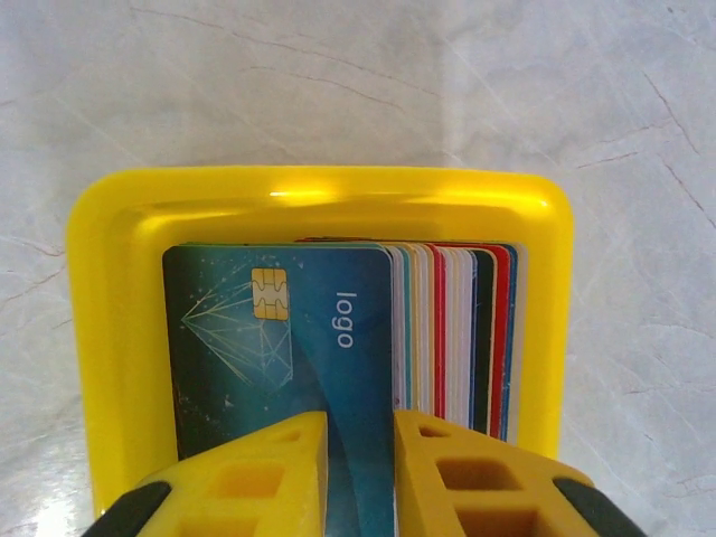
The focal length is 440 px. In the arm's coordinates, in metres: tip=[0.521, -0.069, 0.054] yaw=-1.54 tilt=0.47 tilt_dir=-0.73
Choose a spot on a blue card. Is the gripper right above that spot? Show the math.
Blue card: at (280, 329)
Spot straight below the gripper: (360, 435)
Offset right in the image ≈ -0.015 m
Offset up in the image ≈ 0.022 m
Image right, in the arm's axes = (cos(yaw), sin(yaw)) = (cos(-1.54), sin(-1.54)) = (0.031, -1.000)
Image up, in the arm's axes = (-sin(yaw), cos(yaw)) = (1.000, 0.031)
Move = offset right · image right + offset up · image up = -0.015 · (0.031, -1.000) + 0.022 · (1.000, 0.031) = (0.022, 0.016) m
Target = tip + move = (0.521, -0.069) + (0.022, 0.016) = (0.543, -0.053) m
Length of the move = √(0.022² + 0.016²) = 0.027 m
Lined up (within 0.02 m)? 0.027 ≥ 0.02, so no
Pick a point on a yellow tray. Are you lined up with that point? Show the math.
Yellow tray: at (130, 217)
Spot straight below the gripper: (360, 435)
Offset right in the image ≈ -0.046 m
Offset up in the image ≈ 0.046 m
Image right, in the arm's axes = (cos(yaw), sin(yaw)) = (cos(-1.54), sin(-1.54)) = (0.031, -1.000)
Image up, in the arm's axes = (-sin(yaw), cos(yaw)) = (1.000, 0.031)
Move = offset right · image right + offset up · image up = -0.046 · (0.031, -1.000) + 0.046 · (1.000, 0.031) = (0.045, 0.047) m
Target = tip + move = (0.521, -0.069) + (0.045, 0.047) = (0.566, -0.022) m
Length of the move = √(0.045² + 0.047²) = 0.065 m
Lined up (within 0.02 m)? 0.065 ≥ 0.02, so no
